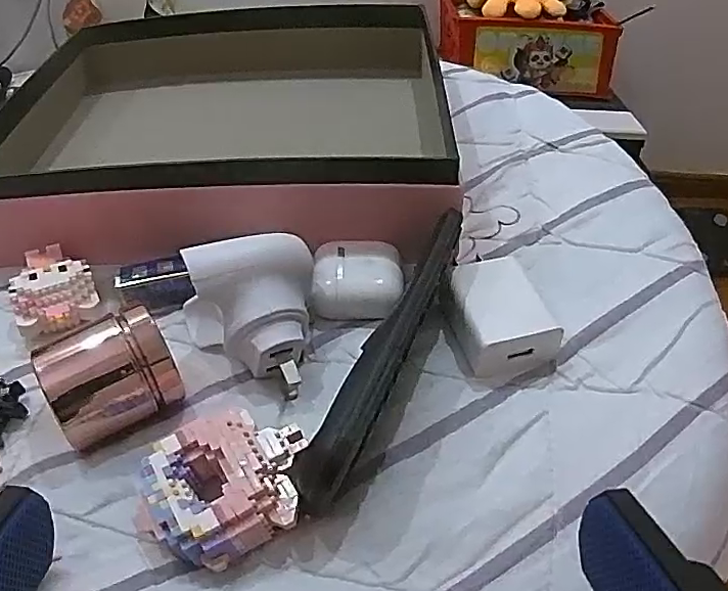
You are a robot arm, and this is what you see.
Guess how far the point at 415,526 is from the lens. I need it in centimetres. 21.2
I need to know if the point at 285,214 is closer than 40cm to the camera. yes
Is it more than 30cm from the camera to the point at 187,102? yes
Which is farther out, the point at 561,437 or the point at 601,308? point at 601,308
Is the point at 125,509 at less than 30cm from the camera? yes
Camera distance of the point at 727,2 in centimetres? 121.8
